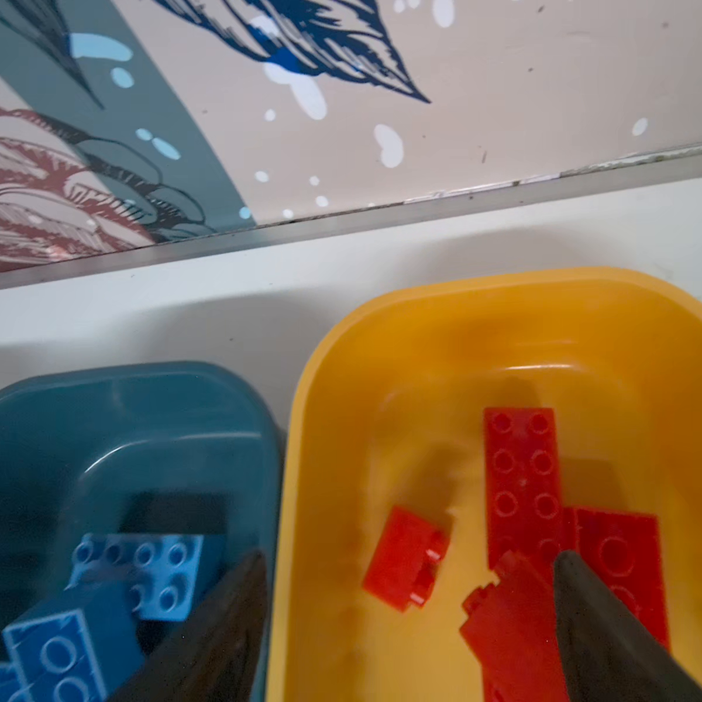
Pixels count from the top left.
Operator: Ignoring the half of the frame that the part of the yellow plastic tub at (601, 344) is missing from, which half remains to look at, left or right?
Robot: Right
Operator: If a printed copy of the photo were rotated by 180 degrees twice, where would the yellow plastic tub at (601, 344) be, left or right?
Robot: Right
Operator: Which way should the blue lego at (168, 566) slide to get closer to the centre of the photo, right or left?
Robot: Right
